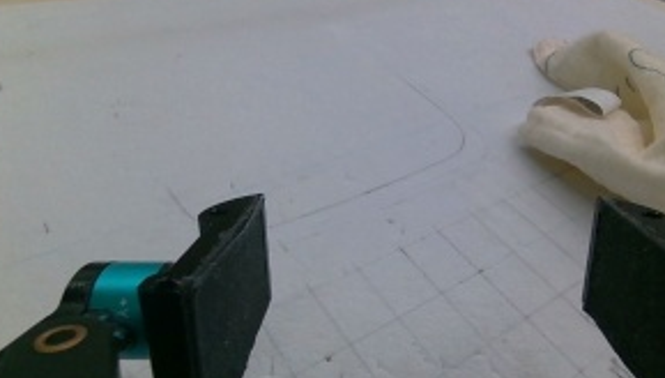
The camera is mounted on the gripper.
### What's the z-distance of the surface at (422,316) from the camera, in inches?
Around 6.4in.

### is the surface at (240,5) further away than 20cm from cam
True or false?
true

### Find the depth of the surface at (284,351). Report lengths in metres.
Around 0.151m.

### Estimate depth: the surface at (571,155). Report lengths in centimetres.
Around 21.9cm.

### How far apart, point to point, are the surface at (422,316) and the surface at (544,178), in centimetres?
Just about 10.6cm.

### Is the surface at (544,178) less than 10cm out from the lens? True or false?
false

